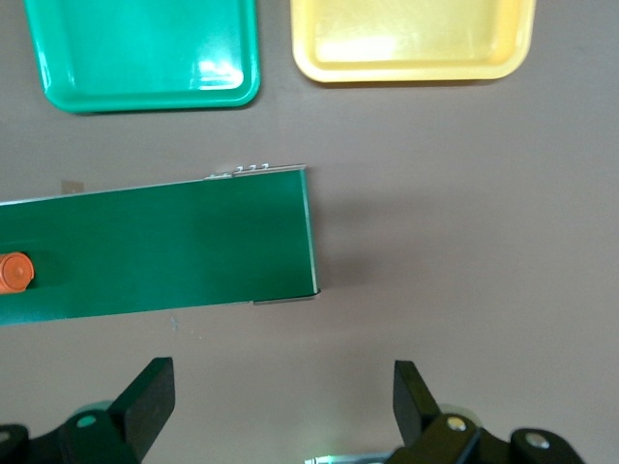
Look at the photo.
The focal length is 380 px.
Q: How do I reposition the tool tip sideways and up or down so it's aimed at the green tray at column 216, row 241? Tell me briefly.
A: Move the gripper 97mm to the left and 20mm up.
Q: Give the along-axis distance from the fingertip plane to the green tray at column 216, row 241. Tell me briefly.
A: The green tray at column 216, row 241 is 271mm ahead.
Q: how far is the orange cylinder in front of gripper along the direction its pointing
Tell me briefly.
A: Around 260mm forward.
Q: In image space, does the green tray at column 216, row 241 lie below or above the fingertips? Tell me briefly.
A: The green tray at column 216, row 241 appears above the fingertips in the picture.
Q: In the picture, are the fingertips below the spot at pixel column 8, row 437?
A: No.
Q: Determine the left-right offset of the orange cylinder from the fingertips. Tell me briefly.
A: Roughly 322mm to the left.
